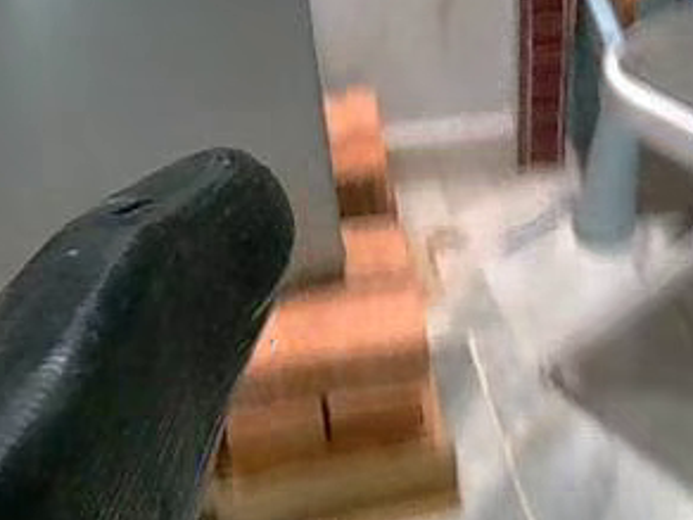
[request] I'm trying to tell which is farther from the camera, pixel (622, 426) or pixel (672, 53).
[reply] The farther one is pixel (622, 426).
[request] how far apart pixel (511, 335) and pixel (366, 343)
Roughly is fine.
[reply] Around 30 cm, point to point.
[request] I want to know how far pixel (511, 335) is from the camera. Roughly is fine.
[reply] It's roughly 117 cm from the lens.
